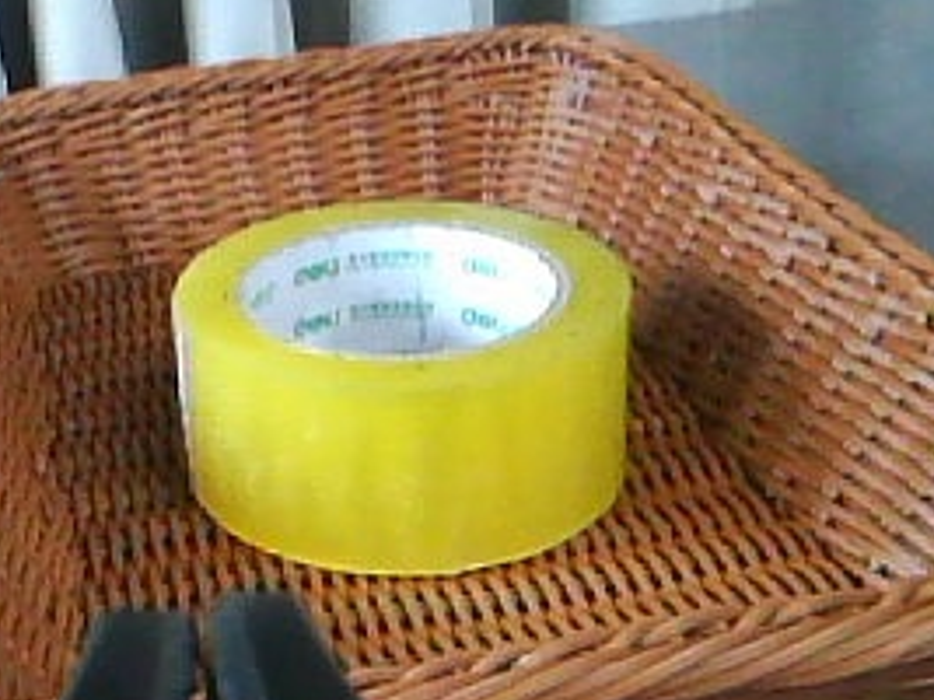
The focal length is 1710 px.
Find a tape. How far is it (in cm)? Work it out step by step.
Location: (404, 369)
Endpoints: (180, 386), (624, 386)
Span in the image = 624 - 180 = 444 px
Physical span ≈ 10.4 cm
Distance from the camera = focal length × physical span / span in the image = 1710 × 10.4 / 444 = 40.1 cm
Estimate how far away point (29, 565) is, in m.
0.38
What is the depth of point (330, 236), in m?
0.45
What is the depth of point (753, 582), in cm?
37.8
